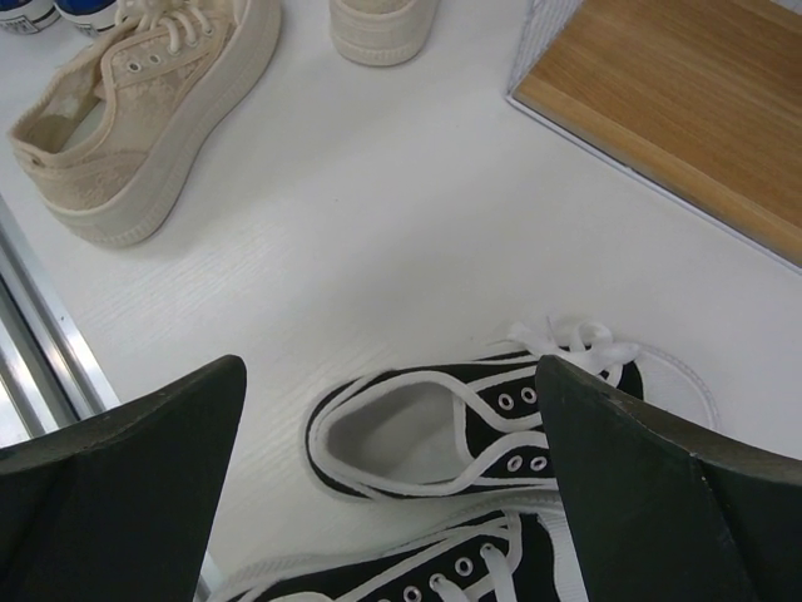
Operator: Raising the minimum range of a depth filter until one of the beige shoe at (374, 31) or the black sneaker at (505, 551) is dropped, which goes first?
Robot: the black sneaker
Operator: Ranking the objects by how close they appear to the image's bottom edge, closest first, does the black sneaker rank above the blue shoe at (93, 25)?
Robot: yes
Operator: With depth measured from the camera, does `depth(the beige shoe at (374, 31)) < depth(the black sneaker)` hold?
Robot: no
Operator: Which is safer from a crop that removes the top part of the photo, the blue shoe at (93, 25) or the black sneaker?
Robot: the black sneaker
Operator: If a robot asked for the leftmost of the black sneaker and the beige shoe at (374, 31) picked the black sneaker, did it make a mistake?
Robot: yes
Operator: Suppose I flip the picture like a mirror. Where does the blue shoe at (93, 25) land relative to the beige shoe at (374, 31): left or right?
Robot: right
